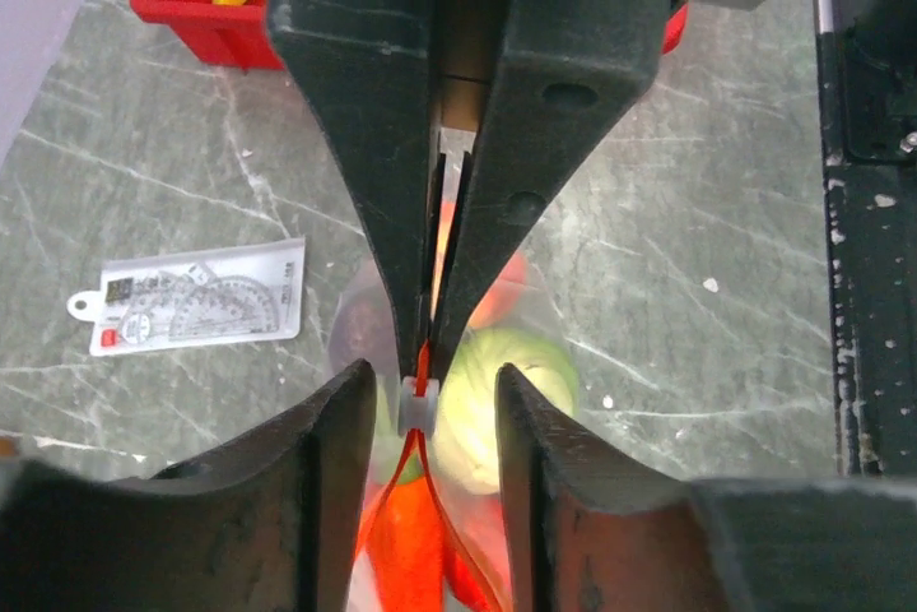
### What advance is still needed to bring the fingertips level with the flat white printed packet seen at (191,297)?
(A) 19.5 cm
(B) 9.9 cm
A

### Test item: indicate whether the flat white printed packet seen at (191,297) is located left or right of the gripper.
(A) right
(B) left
B

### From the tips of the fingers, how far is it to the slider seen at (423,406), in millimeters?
12 mm.

